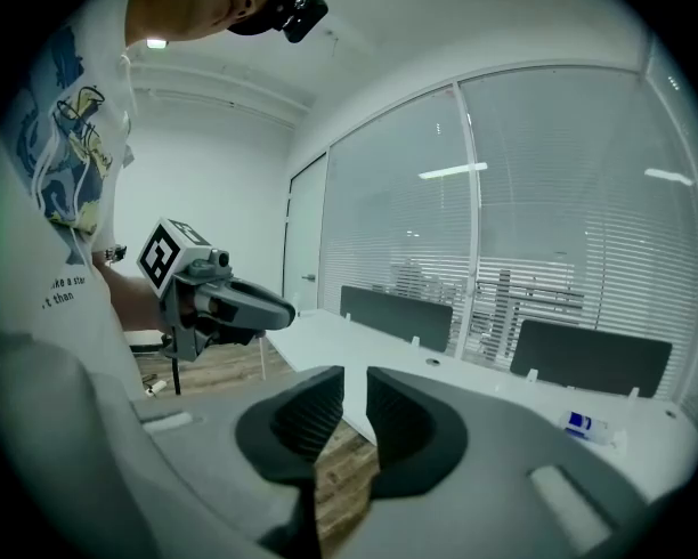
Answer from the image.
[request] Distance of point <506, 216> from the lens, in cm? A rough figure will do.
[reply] ~56 cm
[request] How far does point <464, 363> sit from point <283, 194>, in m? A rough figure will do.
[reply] ~2.78 m
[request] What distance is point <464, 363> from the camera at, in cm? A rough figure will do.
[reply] ~64 cm
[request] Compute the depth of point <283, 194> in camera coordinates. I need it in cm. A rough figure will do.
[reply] ~233 cm
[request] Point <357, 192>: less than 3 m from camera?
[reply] yes
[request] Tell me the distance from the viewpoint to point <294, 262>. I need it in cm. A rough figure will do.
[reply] ~205 cm
